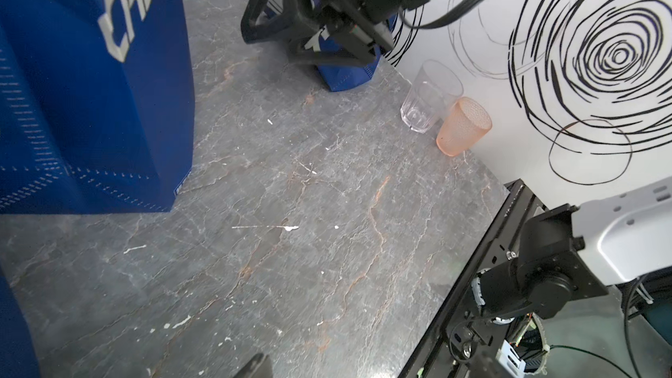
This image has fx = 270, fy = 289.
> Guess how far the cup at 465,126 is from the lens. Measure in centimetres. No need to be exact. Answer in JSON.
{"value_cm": 45}
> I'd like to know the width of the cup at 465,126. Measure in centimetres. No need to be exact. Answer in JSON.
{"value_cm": 6}
